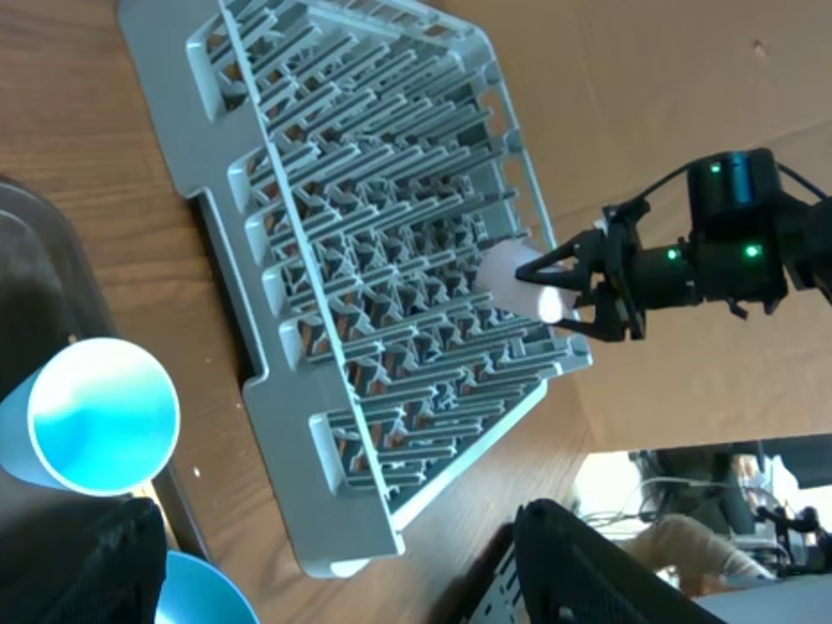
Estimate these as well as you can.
1. Quick one: fingertip distance to the blue plate at column 207, row 617 (inches)? Digits only.
12.4
